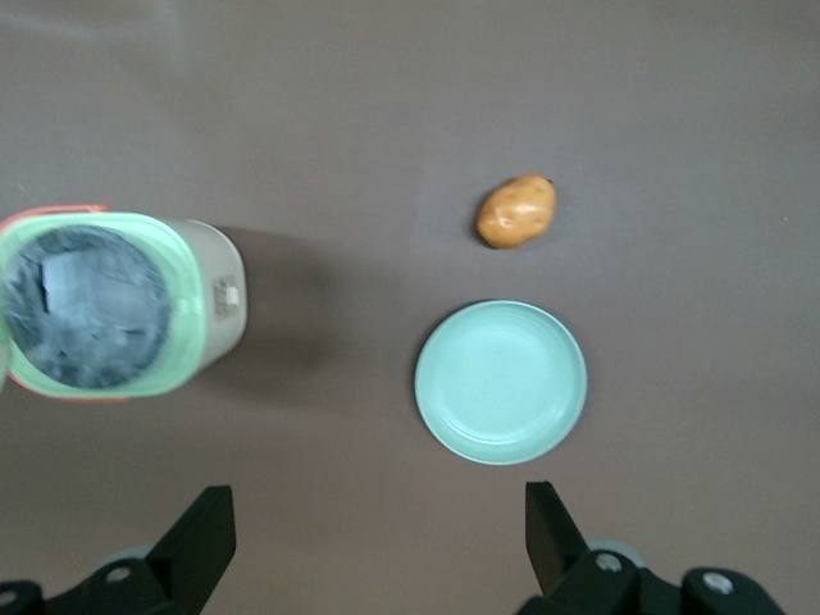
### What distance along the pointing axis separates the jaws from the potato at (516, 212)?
roughly 38.4cm

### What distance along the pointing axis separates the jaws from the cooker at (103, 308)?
roughly 25.6cm

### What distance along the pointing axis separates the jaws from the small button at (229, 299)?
roughly 35.4cm

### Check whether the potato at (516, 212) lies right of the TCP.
yes

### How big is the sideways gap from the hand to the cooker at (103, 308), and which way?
left 25.2cm

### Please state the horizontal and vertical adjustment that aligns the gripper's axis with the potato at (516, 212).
right 11.4cm, then up 10.7cm

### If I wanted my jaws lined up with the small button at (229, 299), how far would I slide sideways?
left 18.3cm

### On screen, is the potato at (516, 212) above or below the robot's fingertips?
above

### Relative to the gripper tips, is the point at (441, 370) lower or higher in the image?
higher

